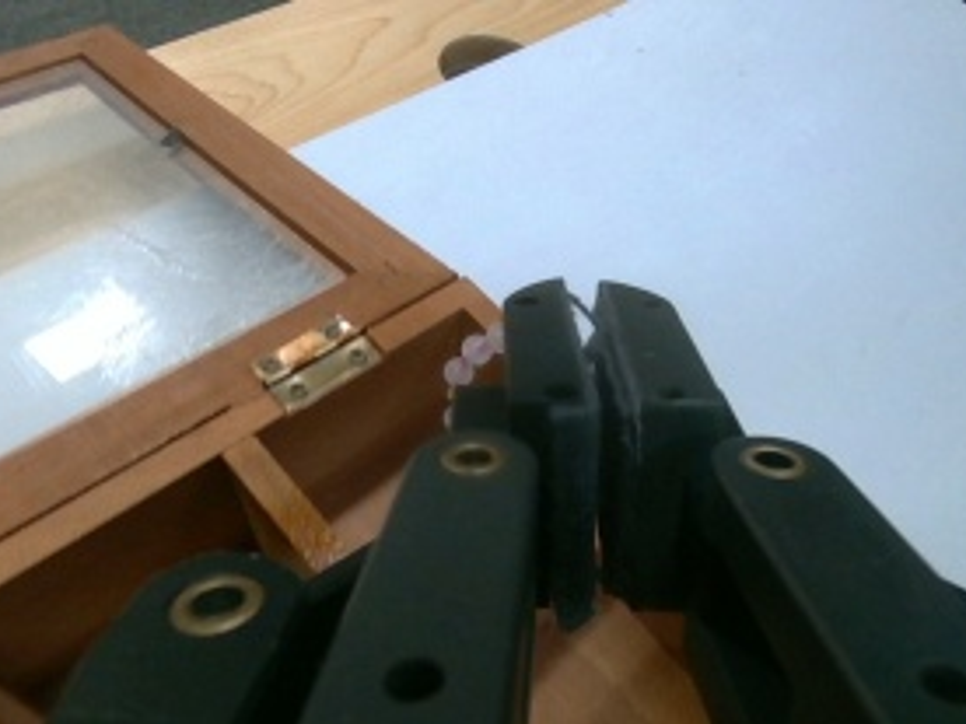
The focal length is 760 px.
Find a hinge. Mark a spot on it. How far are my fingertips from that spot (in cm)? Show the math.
Where the fingertips would meet: at (562, 387), depth: about 10.8 cm
Hinge: at (330, 355), depth: about 16.8 cm
Ahead = object depth - fingertip depth = 16.8 - 10.8 = 6.0 cm
Right of the fingertips: about -4.8 cm
Down from the fingertips: about -1.0 cm
Total distance = sqrt(ahead^2 + right^2 + down^2) = sqrt(6.0^2 + (-4.8)^2 + (-1.0)^2) = 7.7 cm
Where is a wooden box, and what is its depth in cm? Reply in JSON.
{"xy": [243, 452], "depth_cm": 15.0}
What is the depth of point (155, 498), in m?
0.145
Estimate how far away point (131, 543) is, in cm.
14.8
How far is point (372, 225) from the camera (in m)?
0.198
